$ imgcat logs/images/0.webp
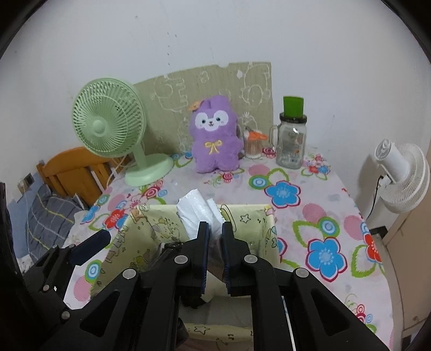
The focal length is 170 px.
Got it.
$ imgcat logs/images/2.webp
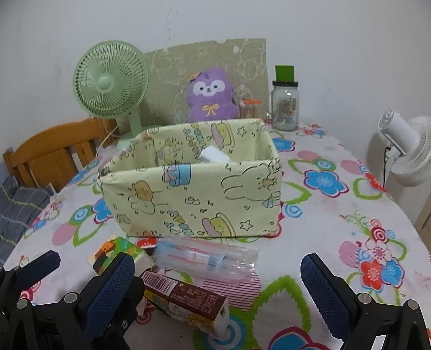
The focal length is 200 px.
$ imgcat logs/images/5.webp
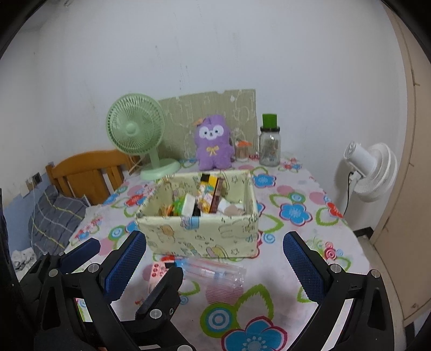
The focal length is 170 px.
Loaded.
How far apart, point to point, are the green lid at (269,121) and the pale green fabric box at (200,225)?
43.7 cm
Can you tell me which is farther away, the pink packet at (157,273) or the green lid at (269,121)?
The green lid
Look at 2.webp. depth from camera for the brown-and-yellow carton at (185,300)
11.6 cm
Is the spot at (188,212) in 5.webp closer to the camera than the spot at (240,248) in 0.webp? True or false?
False
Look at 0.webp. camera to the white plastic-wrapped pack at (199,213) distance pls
13.0 cm
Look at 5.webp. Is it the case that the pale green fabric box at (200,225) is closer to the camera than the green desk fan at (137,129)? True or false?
True
